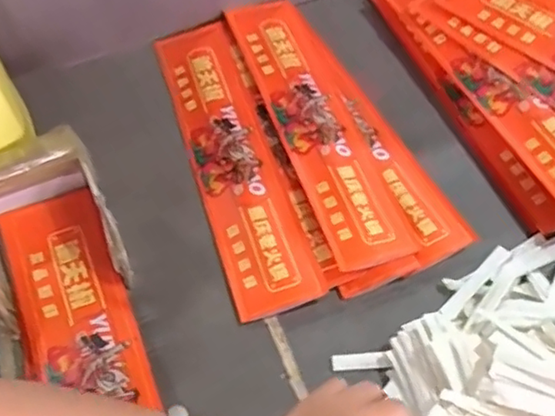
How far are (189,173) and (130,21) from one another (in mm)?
193

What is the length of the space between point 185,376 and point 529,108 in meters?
0.39

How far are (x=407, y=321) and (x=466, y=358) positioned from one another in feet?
0.20

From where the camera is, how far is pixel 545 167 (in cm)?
52.3

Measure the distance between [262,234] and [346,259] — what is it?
74 mm

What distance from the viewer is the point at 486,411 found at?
0.40m

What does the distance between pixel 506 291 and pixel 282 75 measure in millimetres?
294

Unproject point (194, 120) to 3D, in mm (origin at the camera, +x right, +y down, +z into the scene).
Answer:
(-81, -85, 592)

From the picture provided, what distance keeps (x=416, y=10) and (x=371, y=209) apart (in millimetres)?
250

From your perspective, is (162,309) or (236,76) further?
(236,76)

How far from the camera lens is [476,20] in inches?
23.83

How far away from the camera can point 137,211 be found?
0.54 m

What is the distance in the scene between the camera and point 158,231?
52.9 centimetres

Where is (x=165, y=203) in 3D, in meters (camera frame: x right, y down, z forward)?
(-0.102, -0.004, 0.550)

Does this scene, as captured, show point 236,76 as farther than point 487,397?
Yes

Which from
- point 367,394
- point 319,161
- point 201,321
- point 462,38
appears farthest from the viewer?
point 462,38

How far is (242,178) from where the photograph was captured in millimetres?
545

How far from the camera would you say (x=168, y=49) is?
65.3cm

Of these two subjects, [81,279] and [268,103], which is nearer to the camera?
[81,279]

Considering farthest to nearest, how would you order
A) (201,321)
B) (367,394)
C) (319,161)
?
(319,161) > (201,321) > (367,394)

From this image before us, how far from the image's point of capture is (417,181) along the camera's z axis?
1.803 feet

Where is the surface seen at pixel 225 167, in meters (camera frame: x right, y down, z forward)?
(-0.047, -0.037, 0.557)

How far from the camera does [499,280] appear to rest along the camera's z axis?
1.593 feet
